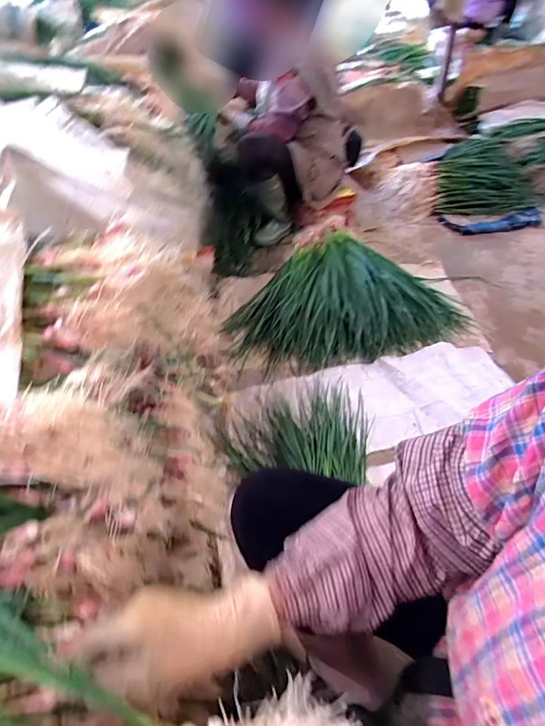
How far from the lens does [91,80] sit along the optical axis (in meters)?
1.203

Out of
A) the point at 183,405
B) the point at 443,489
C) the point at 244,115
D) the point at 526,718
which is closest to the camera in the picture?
the point at 526,718

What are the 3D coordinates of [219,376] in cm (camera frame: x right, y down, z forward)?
(-11.9, 3.2, 93.9)

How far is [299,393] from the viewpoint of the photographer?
1201 mm

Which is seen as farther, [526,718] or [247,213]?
[247,213]

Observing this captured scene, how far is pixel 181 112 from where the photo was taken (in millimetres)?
1349

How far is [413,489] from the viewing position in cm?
38.1

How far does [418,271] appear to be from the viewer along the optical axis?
5.145 feet

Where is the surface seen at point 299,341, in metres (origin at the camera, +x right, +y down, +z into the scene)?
(0.087, -0.068, 1.325)

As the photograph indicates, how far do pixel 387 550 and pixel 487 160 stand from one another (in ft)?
6.605

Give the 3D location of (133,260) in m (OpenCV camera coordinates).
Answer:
(-0.195, -0.143, 0.589)

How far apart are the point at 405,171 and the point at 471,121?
817mm

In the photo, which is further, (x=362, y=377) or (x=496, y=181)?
(x=496, y=181)

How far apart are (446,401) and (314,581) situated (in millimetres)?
881

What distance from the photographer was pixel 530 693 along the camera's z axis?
0.248 meters

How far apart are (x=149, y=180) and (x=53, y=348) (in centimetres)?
54.3

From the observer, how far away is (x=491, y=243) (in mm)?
1706

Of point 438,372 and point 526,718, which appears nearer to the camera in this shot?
point 526,718

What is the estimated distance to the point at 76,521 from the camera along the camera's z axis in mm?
434

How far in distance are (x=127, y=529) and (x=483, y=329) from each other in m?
1.238

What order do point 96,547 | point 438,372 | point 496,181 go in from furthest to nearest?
1. point 496,181
2. point 438,372
3. point 96,547

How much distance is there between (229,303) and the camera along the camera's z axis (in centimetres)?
147.3

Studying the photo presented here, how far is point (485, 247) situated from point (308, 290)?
0.847 m
